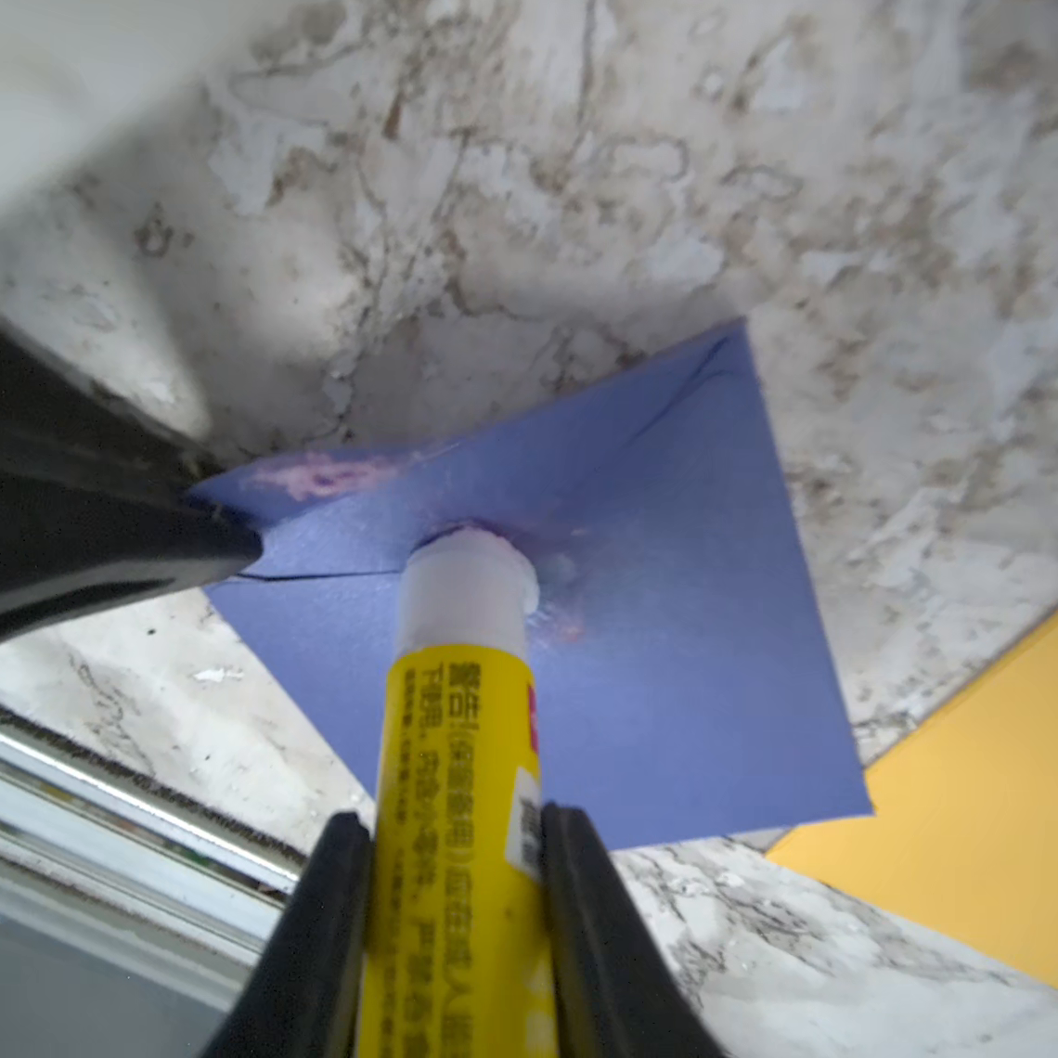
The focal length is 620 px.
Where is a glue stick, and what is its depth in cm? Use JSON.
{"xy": [458, 974], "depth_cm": 6.1}
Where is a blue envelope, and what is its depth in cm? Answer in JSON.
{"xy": [631, 483], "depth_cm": 10.7}
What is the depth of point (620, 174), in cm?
8.7
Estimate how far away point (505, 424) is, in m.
0.104
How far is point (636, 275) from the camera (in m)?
0.093
